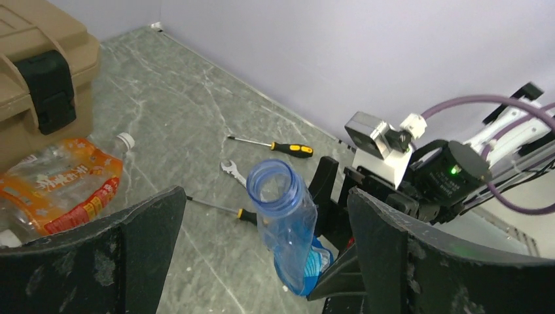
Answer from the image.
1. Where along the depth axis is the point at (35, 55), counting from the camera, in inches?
about 12.5 inches
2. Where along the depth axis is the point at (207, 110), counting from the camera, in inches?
about 25.9 inches
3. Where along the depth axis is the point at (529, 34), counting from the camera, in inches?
about 20.9 inches
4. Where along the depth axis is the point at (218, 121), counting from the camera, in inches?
about 25.5 inches
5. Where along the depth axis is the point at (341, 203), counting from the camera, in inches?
about 12.9 inches
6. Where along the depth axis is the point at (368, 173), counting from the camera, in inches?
about 12.0 inches
